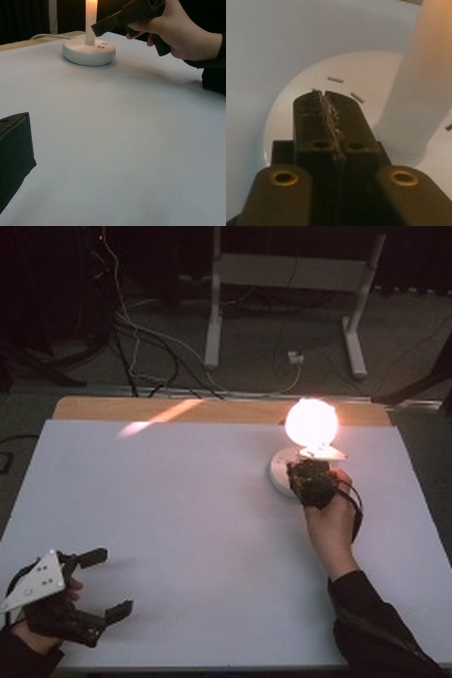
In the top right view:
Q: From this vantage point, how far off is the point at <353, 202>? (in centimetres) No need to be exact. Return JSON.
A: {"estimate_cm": 7}
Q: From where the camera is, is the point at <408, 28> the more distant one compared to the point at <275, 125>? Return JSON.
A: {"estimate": true}
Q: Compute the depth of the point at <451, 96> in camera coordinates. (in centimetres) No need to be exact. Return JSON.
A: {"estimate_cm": 12}
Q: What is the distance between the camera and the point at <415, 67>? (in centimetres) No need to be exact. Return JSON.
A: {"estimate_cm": 11}
